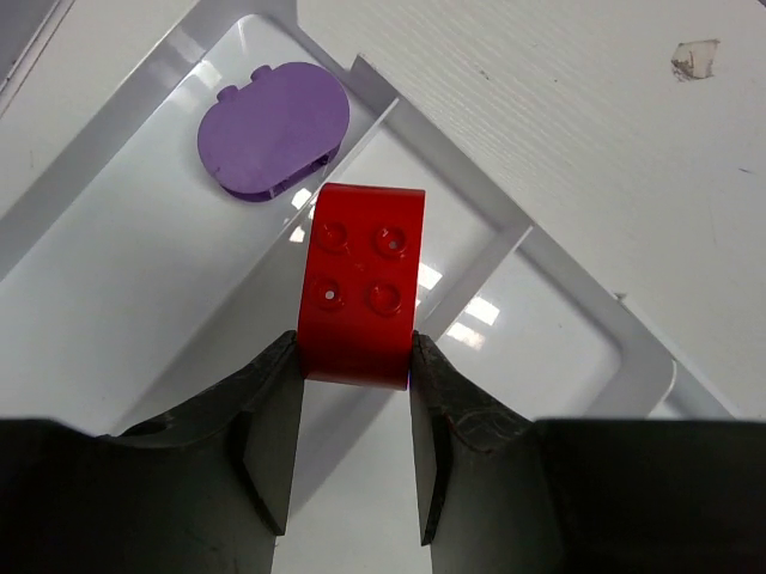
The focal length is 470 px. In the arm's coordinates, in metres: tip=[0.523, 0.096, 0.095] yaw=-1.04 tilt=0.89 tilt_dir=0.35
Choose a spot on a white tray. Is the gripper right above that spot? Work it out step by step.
White tray: pixel (147, 284)
Going straight down, the gripper lands at: (357, 344)
Error right in the image ≈ -0.081 m
Error up in the image ≈ 0.018 m
Image right, in the arm's axes = (cos(yaw), sin(yaw)) = (cos(-1.04), sin(-1.04)) = (0.506, -0.862)
Image up, in the arm's axes = (-sin(yaw), cos(yaw)) = (0.862, 0.506)
Move = error right · image right + error up · image up = -0.081 · (0.506, -0.862) + 0.018 · (0.862, 0.506) = (-0.025, 0.079) m
Target = tip + move = (0.523, 0.096) + (-0.025, 0.079) = (0.498, 0.175) m
Length of the move = √((-0.025)² + 0.079²) = 0.083 m
Lined up (within 0.02 m)? 0.083 ≥ 0.02, so no
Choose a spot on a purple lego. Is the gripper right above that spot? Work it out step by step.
Purple lego: pixel (269, 132)
Going straight down, the gripper lands at: (357, 344)
Error right in the image ≈ -0.027 m
Error up in the image ≈ 0.078 m
Image right, in the arm's axes = (cos(yaw), sin(yaw)) = (cos(-1.04), sin(-1.04)) = (0.506, -0.862)
Image up, in the arm's axes = (-sin(yaw), cos(yaw)) = (0.862, 0.506)
Move = error right · image right + error up · image up = -0.027 · (0.506, -0.862) + 0.078 · (0.862, 0.506) = (0.054, 0.063) m
Target = tip + move = (0.523, 0.096) + (0.054, 0.063) = (0.577, 0.159) m
Length of the move = √(0.054² + 0.063²) = 0.083 m
Lined up (within 0.02 m)? 0.083 ≥ 0.02, so no
